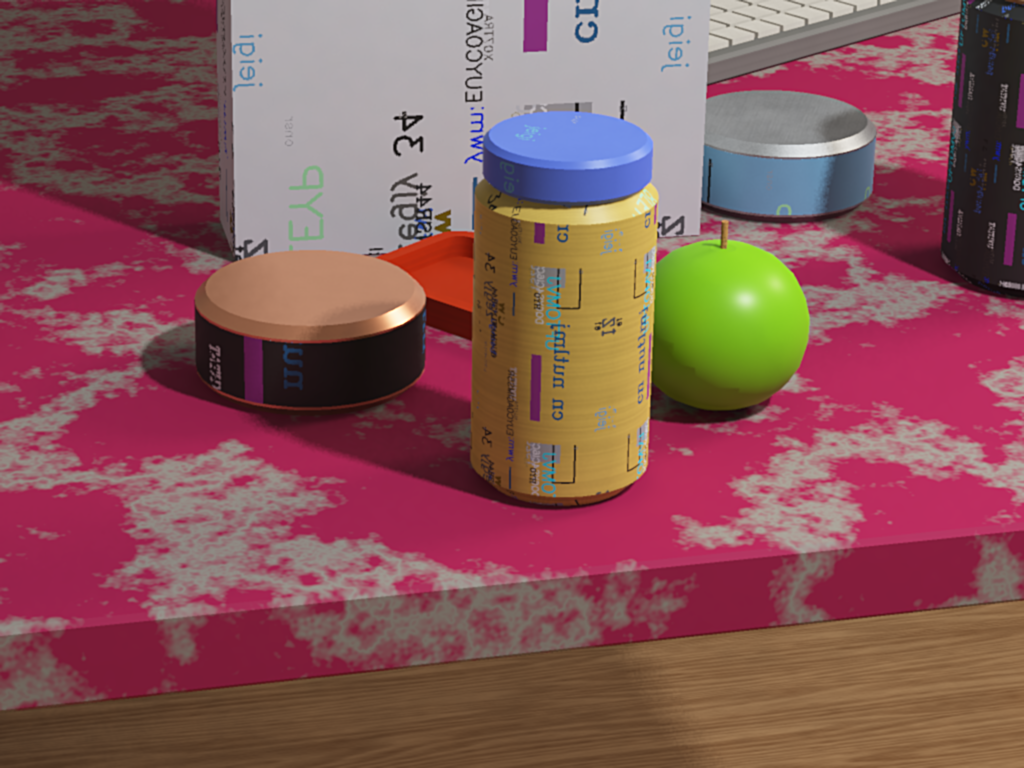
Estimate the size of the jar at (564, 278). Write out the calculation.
Real size ≈ 13.2 cm
Endpoints: (561, 504), (567, 112)
Apparent size = √((567 − 561)² + (504 − 112)²) = 392 px
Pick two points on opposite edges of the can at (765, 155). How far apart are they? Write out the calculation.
Real size ≈ 7.4 cm
Endpoints: (703, 153), (873, 161)
Apparent size = √((873 − 703)² + (161 − 153)²) = 170 px
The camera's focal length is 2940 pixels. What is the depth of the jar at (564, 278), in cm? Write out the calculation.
Depth = focal length × real size ÷ apparent size = 2940 × 13.2 ÷ 392 = 99.0 cm
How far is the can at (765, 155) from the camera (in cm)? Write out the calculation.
Depth = focal length × real size ÷ apparent size = 2940 × 7.4 ÷ 170 = 128.0 cm
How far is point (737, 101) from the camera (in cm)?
130.0
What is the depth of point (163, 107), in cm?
138.9
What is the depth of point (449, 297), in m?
1.14
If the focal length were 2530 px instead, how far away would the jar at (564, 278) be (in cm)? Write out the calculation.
Depth = focal length × real size ÷ apparent size = 2530 × 13.2 ÷ 392 = 85.2 cm
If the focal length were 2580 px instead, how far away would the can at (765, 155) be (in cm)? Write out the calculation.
Depth = focal length × real size ÷ apparent size = 2580 × 7.4 ÷ 170 = 112.3 cm
